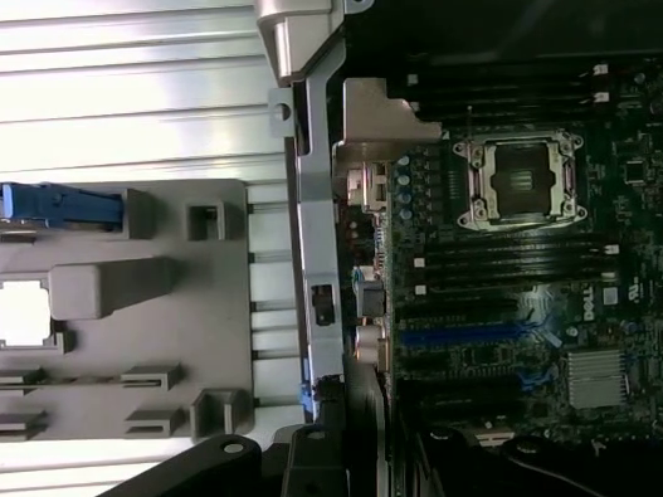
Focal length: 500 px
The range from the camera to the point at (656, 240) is 38.3 cm.
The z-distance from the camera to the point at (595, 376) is 38.2 cm.
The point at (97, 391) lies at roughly 40.0 cm from the camera.
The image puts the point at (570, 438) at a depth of 38.8 cm.
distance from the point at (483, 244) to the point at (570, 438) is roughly 17.2 cm
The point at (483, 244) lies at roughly 38.2 cm from the camera.
